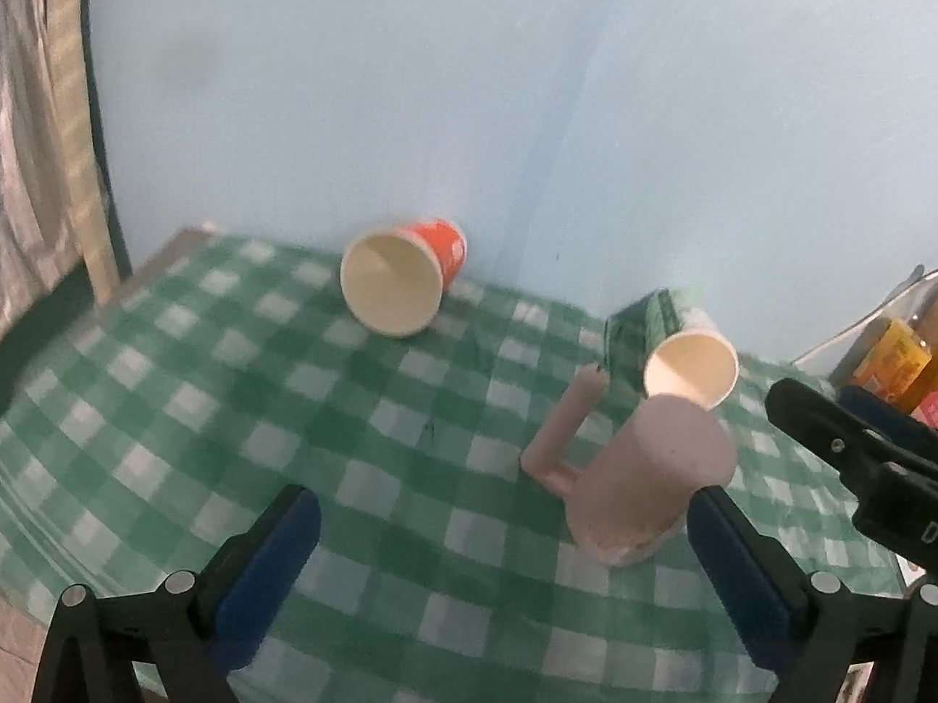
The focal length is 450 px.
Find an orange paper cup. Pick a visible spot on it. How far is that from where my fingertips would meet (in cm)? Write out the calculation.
Where the fingertips would meet: at (499, 473), depth ≈ 13.1 cm
Orange paper cup: at (397, 273), depth ≈ 34.1 cm
Forward = object depth − fingertip depth = 34.1 − 13.1 = 21.0 cm
Right of the fingertips ≈ -8.1 cm
Down from the fingertips ≈ -10.1 cm
Straight-line distance = √(forward² + right² + down²) = √(21.0² + (-8.1)² + (-10.1)²) = 24.7 cm
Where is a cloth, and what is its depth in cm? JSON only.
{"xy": [445, 619], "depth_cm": 20.8}
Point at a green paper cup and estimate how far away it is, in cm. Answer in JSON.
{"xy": [691, 361], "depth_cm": 40.9}
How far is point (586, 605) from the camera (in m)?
0.23
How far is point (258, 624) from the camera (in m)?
0.07
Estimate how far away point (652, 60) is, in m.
0.31
